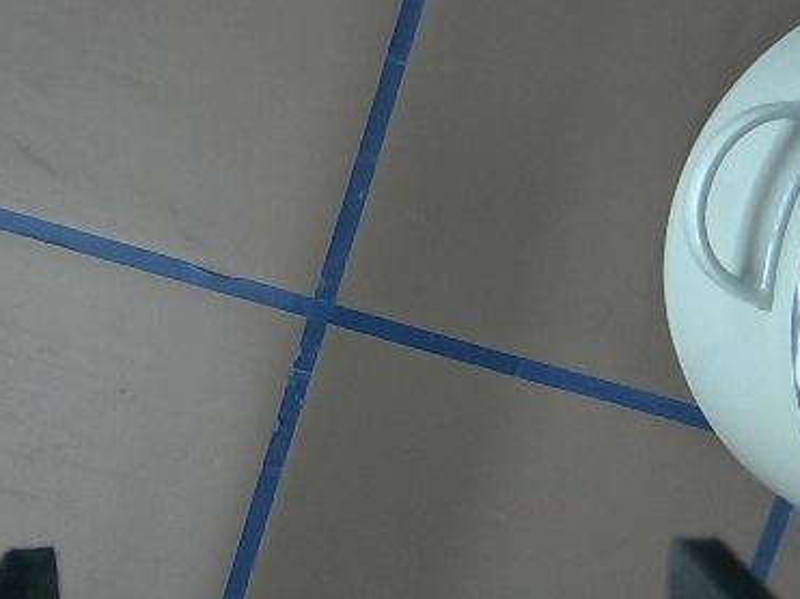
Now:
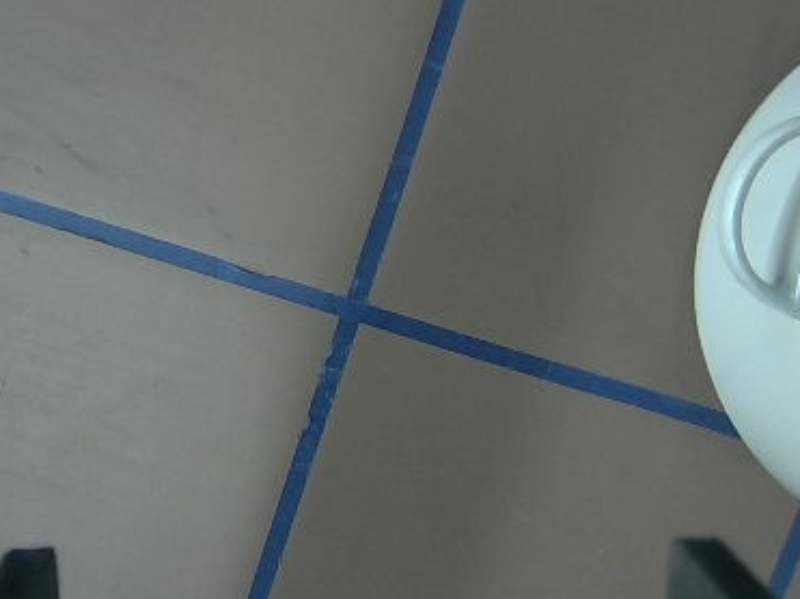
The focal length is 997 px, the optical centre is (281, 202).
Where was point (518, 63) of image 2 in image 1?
[482, 57]
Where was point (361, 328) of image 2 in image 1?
[329, 329]
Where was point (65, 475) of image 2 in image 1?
[32, 484]
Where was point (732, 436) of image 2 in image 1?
[705, 430]
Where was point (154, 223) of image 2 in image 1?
[116, 226]
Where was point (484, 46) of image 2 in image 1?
[447, 40]
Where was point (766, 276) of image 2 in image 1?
[733, 268]
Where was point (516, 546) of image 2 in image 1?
[491, 545]
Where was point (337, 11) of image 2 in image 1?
[298, 7]
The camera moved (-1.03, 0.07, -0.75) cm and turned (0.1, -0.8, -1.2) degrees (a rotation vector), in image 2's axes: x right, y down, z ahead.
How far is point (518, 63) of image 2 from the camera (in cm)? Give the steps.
Match in image 1: (482, 57)
Lens distortion: small
With the camera's turn undone = (482, 57) rotated by (-0.1, 0.8, 1.2) degrees = (499, 63)
Shift in x = 499 − 518 = -19 px
Pixels from centre = 499 − 281 = 218 px
Depth = (focal length × move right − pixels from centre × move ahead) ÷ shift = (997 × (-1.03) − 218 × (-0.75)) ÷ (-19) = (-1026.91 − (-163.5)) ÷ (-19) = -863.41 ÷ (-19) = 45.4 cm
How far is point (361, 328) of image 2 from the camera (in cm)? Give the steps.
Match in image 1: (329, 329)
Lens distortion: small
With the camera's turn undone = (329, 329) rotated by (-0.1, 0.8, 1.2) degrees = (340, 332)
Shift in x = 340 − 361 = -21 px
Pixels from centre = 340 − 281 = 59 px
Depth = (focal length × move right − pixels from centre × move ahead) ÷ shift = (997 × (-1.03) − 59 × (-0.75)) ÷ (-21) = (-1026.91 − (-44.25)) ÷ (-21) = -982.66 ÷ (-21) = 46.8 cm
